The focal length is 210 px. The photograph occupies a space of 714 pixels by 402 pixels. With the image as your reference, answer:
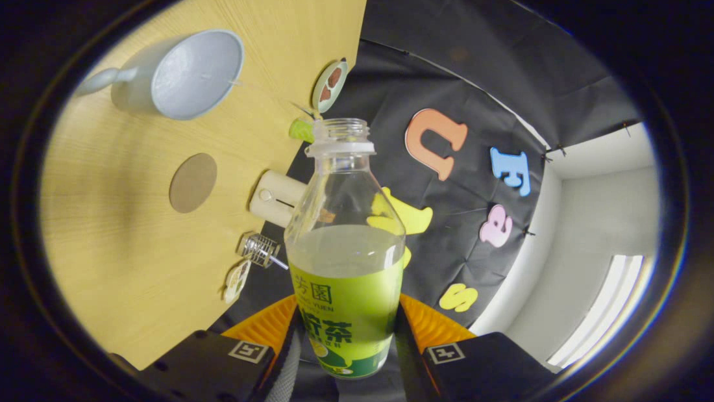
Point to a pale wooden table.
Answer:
[126,245]

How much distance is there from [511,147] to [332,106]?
984mm

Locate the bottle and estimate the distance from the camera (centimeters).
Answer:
(346, 258), 9.0 centimeters

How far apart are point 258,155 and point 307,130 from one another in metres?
0.170

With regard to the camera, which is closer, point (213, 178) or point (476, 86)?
point (213, 178)

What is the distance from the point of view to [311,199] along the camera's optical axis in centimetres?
10.2

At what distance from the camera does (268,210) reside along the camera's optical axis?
59.6 centimetres

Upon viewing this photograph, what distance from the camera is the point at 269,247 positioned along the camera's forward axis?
27.99 inches

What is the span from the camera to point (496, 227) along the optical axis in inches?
36.39

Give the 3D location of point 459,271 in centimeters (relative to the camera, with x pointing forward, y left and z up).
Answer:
(91.3, -52.3, -40.4)

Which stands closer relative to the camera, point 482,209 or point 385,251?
point 385,251

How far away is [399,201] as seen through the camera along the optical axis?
0.863 metres

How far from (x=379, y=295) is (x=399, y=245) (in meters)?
0.031

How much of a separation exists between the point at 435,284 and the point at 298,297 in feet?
3.269

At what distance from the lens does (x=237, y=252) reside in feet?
2.163

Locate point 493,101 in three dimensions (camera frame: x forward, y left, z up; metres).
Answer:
(0.831, -0.753, 0.639)

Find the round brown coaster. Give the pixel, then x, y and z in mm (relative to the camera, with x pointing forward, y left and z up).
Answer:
(193, 182), at (297, 302, 43)

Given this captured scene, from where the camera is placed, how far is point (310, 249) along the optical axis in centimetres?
9.3

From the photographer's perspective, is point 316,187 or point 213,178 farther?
point 213,178

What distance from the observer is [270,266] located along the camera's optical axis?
2.630 ft

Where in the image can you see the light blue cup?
(191, 73)
